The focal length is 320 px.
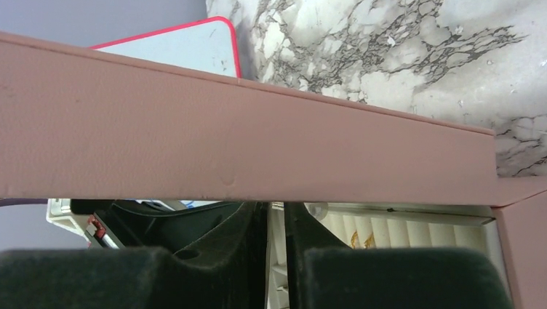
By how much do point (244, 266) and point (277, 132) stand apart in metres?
0.033

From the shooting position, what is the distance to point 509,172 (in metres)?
0.175

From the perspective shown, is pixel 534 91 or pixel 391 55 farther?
pixel 391 55

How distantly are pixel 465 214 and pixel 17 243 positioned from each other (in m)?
0.706

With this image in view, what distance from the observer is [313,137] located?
7.9 cm

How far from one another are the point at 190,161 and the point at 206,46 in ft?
1.422

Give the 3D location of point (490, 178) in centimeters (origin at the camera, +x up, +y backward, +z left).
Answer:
(-0.8, -10.7, -7.7)

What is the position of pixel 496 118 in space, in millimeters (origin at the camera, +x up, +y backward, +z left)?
(21, -178, -132)

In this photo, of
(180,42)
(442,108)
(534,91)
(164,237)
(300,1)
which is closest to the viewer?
(534,91)

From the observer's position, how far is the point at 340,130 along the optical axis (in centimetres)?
8.3

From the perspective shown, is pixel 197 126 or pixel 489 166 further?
pixel 489 166

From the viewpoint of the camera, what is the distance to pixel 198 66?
46.5 centimetres

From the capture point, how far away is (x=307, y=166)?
7.7 centimetres

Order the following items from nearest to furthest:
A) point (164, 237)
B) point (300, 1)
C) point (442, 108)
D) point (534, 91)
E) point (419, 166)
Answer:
point (419, 166) → point (534, 91) → point (442, 108) → point (164, 237) → point (300, 1)

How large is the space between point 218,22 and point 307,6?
17.3 cm

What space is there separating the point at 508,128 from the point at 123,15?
680 millimetres

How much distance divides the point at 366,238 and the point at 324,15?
0.222m

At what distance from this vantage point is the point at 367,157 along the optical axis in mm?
86

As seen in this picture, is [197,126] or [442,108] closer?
[197,126]

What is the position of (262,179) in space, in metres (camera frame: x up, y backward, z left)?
(-0.006, -0.072, 0.002)

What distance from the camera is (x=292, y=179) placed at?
7.5cm

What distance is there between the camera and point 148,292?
0.034 metres

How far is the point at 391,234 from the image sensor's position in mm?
170
